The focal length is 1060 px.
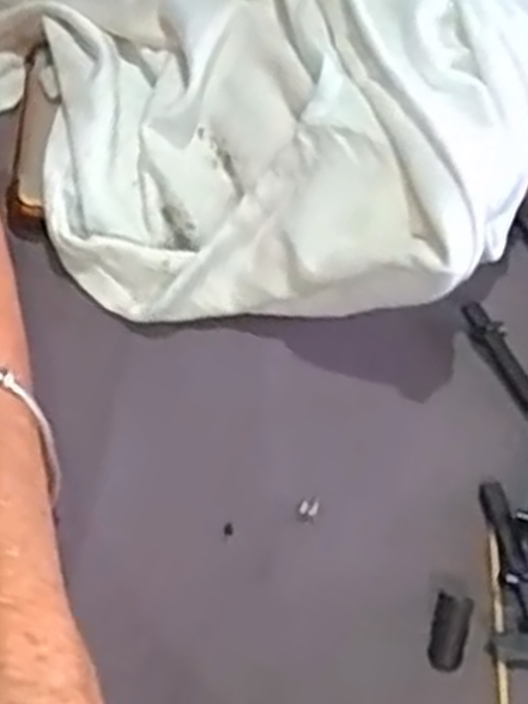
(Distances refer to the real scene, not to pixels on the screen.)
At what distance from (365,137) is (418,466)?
0.295ft

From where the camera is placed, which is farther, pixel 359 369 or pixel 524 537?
pixel 359 369

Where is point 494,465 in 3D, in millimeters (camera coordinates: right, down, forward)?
(61, 29, 292)

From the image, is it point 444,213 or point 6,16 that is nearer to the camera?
point 444,213

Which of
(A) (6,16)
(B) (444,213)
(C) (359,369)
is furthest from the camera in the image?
(A) (6,16)

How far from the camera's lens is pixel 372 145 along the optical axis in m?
0.290

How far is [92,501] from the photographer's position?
11.39 inches

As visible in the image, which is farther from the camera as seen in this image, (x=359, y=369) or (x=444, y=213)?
(x=359, y=369)

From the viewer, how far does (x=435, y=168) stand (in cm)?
27.8

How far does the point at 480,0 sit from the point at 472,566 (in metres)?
0.157

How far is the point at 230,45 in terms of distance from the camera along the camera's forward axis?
0.317 metres

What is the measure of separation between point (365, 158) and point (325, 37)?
0.045m

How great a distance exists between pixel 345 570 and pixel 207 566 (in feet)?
0.115

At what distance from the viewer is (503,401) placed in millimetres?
302

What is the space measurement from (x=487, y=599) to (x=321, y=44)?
0.159 m

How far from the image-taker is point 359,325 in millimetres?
315

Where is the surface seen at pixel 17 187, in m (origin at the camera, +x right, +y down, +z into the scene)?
(-0.079, -0.052, 0.330)

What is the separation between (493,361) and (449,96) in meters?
0.076

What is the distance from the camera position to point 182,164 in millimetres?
323

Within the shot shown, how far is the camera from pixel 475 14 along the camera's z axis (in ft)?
0.983

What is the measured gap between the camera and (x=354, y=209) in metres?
0.291

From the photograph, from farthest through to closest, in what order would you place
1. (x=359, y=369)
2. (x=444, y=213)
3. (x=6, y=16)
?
(x=6, y=16), (x=359, y=369), (x=444, y=213)

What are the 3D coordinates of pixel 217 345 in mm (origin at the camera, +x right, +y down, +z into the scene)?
(-14, -2, 312)
